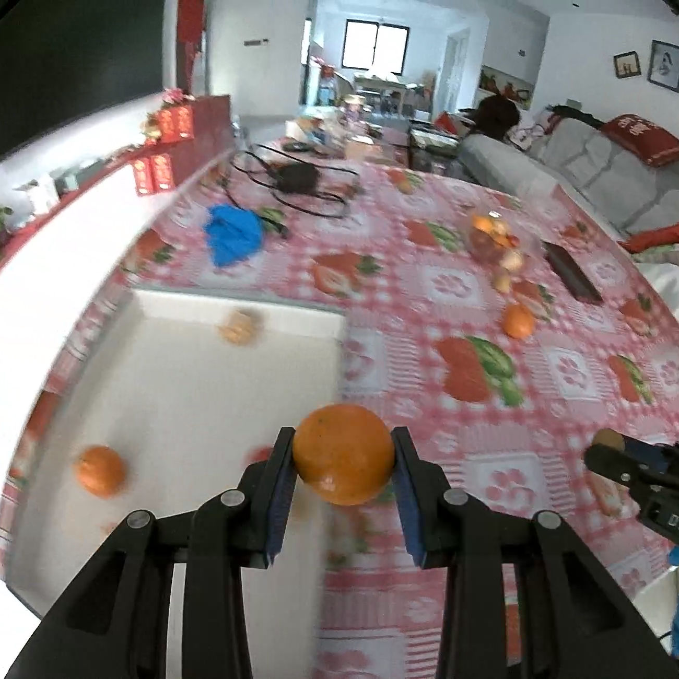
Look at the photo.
Would you mind estimating how wide the orange is?
Answer:
1.3 in
Who's closer to the camera, the orange or the white tray?
Answer:
the orange
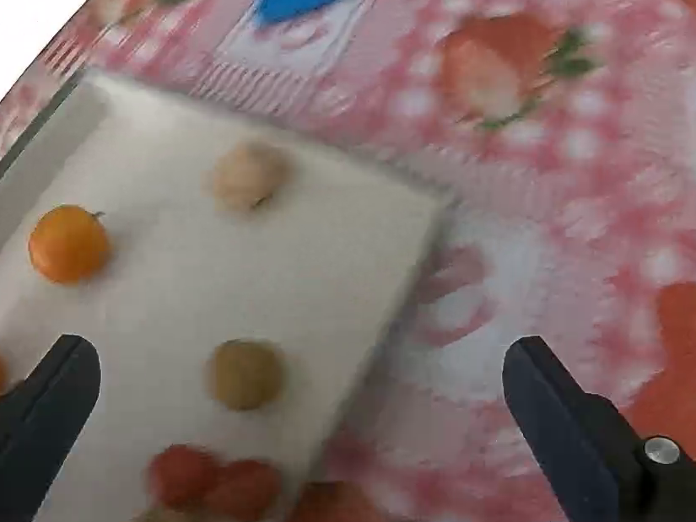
Would you mind estimating how wide the yellowish fruit is?
Answer:
1.1 in
